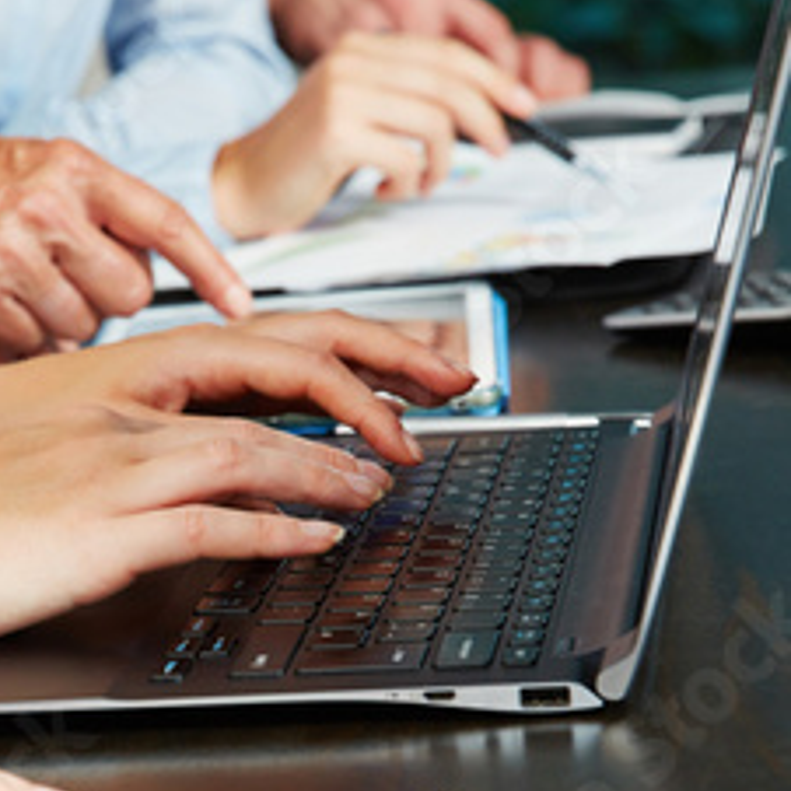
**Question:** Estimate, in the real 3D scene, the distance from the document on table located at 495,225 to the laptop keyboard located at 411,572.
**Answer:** Around 49.0 cm, point to point.

